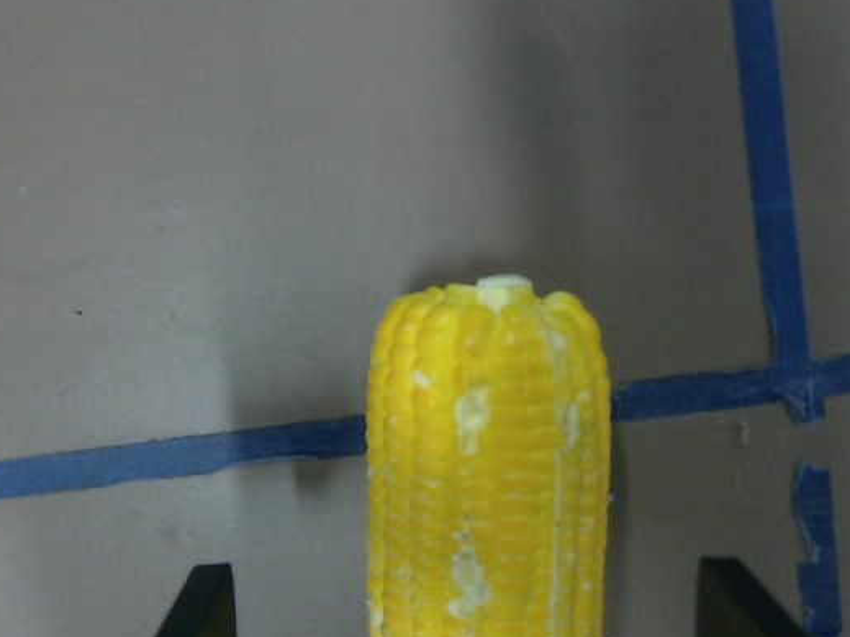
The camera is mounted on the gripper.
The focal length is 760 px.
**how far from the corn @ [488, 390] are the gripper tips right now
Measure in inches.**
Around 1.8 in, I'd say.

